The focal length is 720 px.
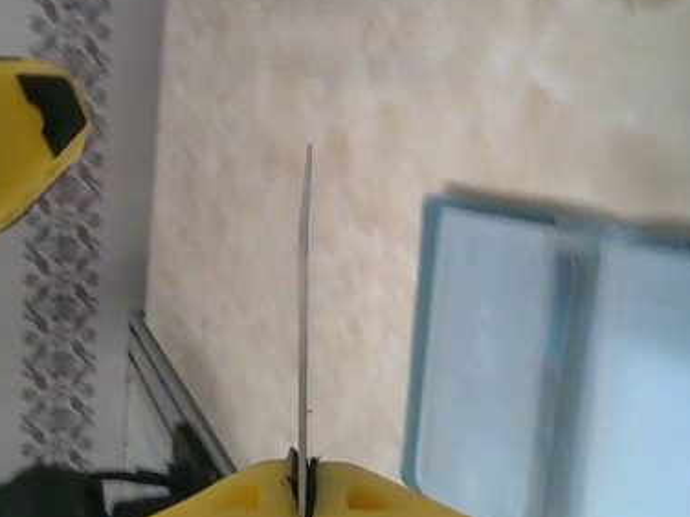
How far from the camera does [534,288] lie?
0.201 m

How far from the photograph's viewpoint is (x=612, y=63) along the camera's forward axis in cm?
18.6

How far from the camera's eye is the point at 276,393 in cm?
38.7

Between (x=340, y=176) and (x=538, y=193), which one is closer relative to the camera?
(x=538, y=193)

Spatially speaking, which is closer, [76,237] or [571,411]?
[571,411]

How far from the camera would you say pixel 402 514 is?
0.252 ft

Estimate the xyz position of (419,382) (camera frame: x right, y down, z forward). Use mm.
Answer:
(26, 43, 258)

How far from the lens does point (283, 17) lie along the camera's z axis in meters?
0.376

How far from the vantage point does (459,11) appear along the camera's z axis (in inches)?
9.51

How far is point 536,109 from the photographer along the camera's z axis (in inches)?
8.30

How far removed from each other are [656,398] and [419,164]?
0.413 feet

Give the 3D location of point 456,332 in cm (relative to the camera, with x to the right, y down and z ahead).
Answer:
(3.6, 2.4, 23.7)

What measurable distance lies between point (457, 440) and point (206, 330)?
29.5 centimetres

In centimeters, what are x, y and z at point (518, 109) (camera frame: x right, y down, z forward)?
(5.2, -4.5, 21.8)

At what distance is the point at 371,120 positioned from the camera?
0.295 meters

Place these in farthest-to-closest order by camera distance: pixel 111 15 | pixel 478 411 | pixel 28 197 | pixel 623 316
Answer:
pixel 111 15 > pixel 478 411 > pixel 28 197 > pixel 623 316

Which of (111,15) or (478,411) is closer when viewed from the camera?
(478,411)

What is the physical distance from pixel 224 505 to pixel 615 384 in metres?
0.125

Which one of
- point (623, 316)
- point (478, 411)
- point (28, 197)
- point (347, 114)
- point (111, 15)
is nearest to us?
point (623, 316)

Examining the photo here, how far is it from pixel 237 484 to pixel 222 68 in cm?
41.5

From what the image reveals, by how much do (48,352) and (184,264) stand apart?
0.786ft

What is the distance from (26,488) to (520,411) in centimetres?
31.6

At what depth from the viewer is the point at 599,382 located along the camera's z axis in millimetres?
181
